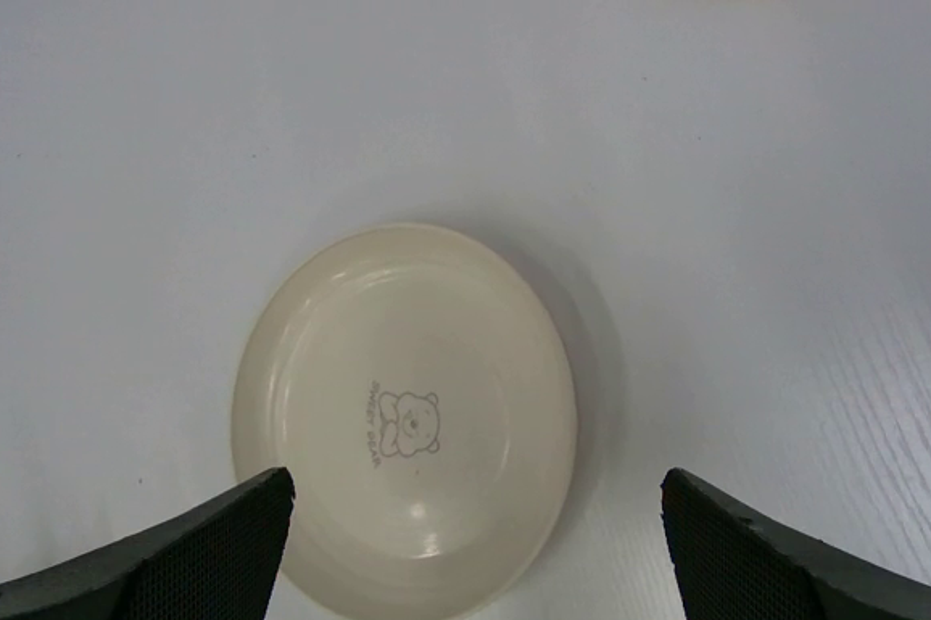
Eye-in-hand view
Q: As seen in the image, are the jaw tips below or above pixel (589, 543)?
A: above
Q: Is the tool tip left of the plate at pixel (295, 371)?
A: no
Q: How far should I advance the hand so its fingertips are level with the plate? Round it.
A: 6in
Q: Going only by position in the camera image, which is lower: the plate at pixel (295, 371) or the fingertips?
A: the fingertips
